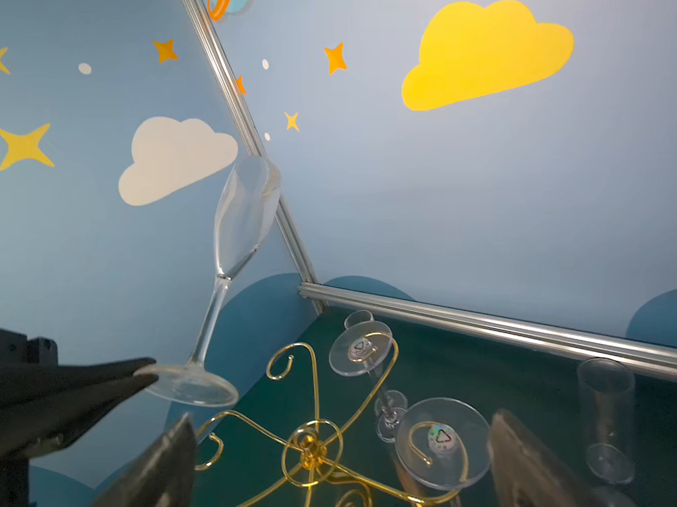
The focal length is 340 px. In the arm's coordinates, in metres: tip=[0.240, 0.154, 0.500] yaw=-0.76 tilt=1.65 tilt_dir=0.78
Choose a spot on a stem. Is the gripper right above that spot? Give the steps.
Stem: pixel (223, 283)
Going straight down, the gripper lands: below the image
Error right in the image ≈ -0.104 m
Error up in the image ≈ 0.182 m
Image right, in the arm's axes = (cos(yaw), sin(yaw)) = (cos(-0.76), sin(-0.76)) = (0.725, -0.689)
Image up, in the arm's axes = (-sin(yaw), cos(yaw)) = (0.689, 0.725)
Move = error right · image right + error up · image up = -0.104 · (0.725, -0.689) + 0.182 · (0.689, 0.725) = (0.050, 0.204) m
Target = tip + move = (0.240, 0.154) + (0.050, 0.204) = (0.290, 0.358) m
Distance to move = √(0.050² + 0.204²) = 0.210 m
Lined up (within 0.02 m)? 0.210 ≥ 0.02, so no
